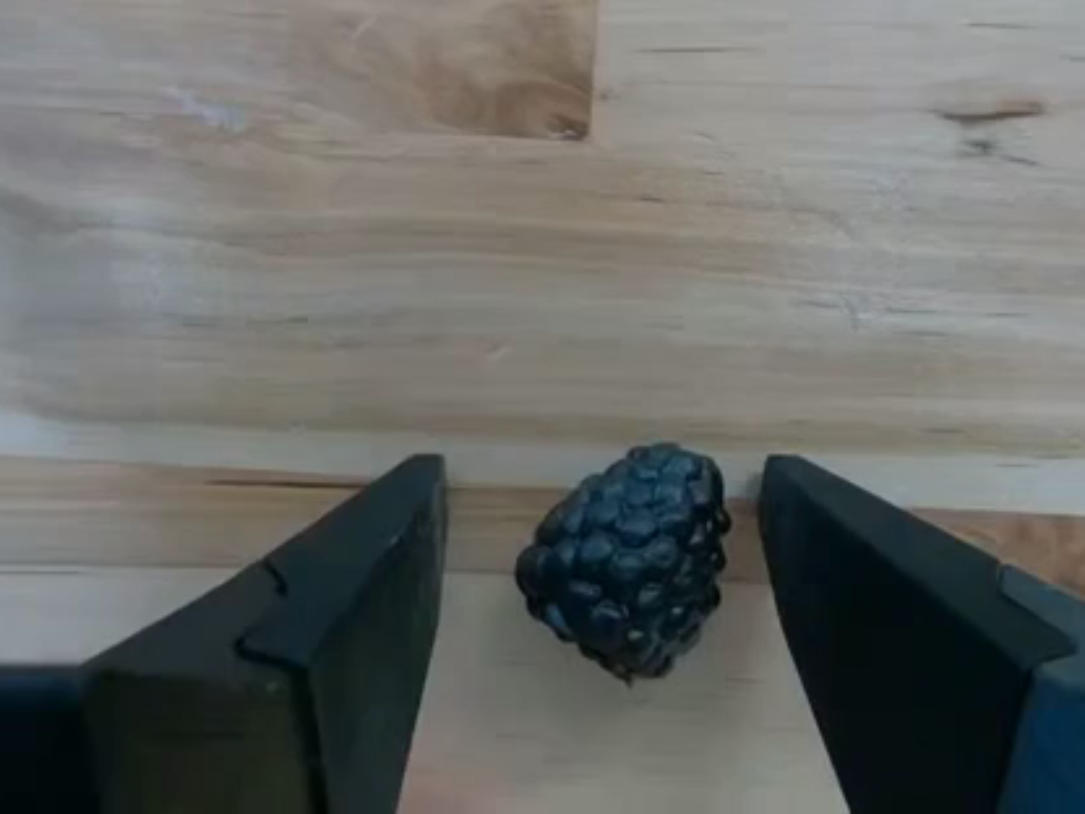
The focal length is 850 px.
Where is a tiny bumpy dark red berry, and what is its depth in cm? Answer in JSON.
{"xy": [622, 564], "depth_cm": 9.2}
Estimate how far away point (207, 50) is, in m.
0.10
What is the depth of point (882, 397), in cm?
10.8
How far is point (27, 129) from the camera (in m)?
0.10
